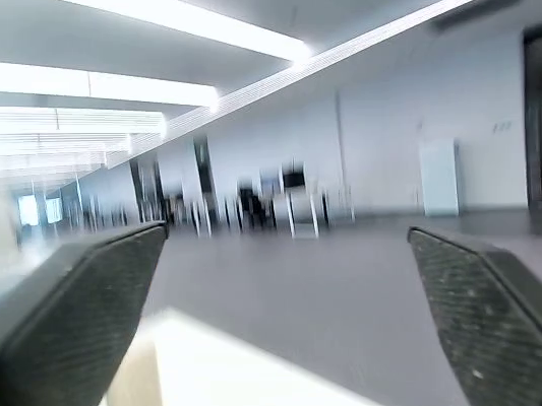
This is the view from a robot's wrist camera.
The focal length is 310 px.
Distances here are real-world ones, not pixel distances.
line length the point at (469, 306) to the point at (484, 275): 0.9 cm
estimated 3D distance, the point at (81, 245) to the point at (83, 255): 0.3 cm
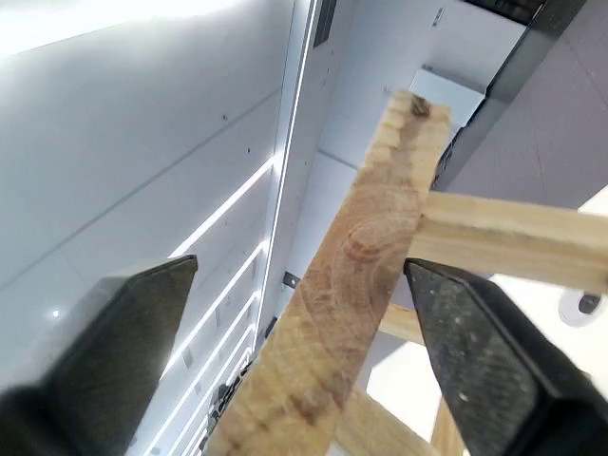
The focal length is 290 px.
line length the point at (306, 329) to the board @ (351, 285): 2.1 cm
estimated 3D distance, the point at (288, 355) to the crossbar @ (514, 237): 10.5 cm
